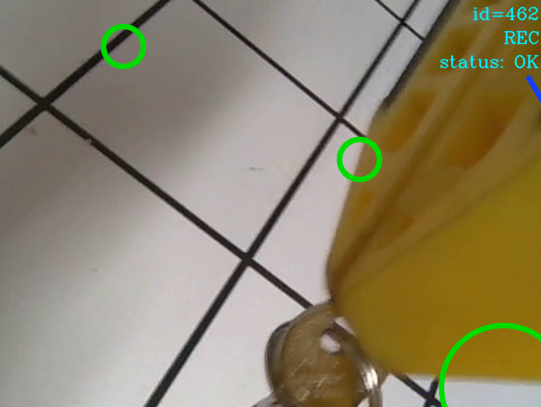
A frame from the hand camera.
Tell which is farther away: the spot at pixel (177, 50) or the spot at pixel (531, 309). the spot at pixel (177, 50)
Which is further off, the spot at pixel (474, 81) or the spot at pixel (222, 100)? the spot at pixel (222, 100)
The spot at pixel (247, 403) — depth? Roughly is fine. 21 cm
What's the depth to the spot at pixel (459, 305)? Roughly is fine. 6 cm
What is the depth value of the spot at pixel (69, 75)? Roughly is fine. 24 cm
